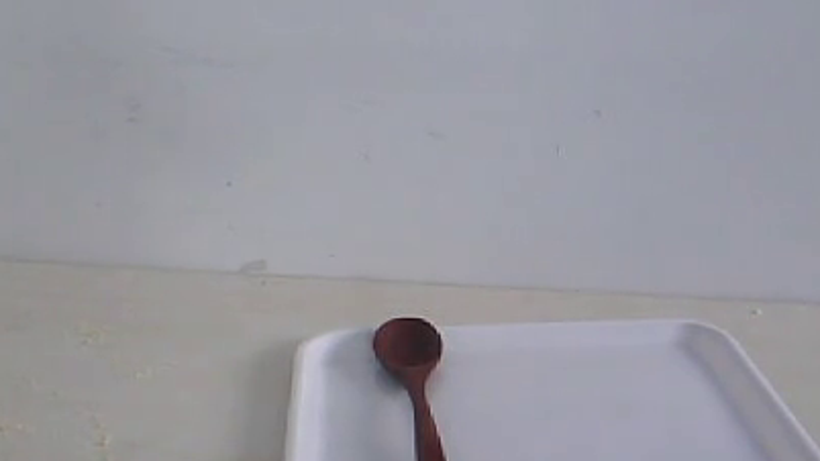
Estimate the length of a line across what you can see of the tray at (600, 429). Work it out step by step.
True span ≈ 26.6 cm
Opposite edges: (286, 426), (800, 426)
Span in pixels = 800 - 286 = 514 px
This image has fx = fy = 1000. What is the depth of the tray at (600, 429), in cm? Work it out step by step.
Depth = focal length × true span / span in pixels = 1000 × 26.6 / 514 = 51.8 cm
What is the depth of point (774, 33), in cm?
59.6
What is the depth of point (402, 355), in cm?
58.5
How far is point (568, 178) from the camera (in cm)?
65.6
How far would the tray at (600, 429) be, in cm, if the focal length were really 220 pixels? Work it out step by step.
Depth = focal length × true span / span in pixels = 220 × 26.6 / 514 = 11.4 cm
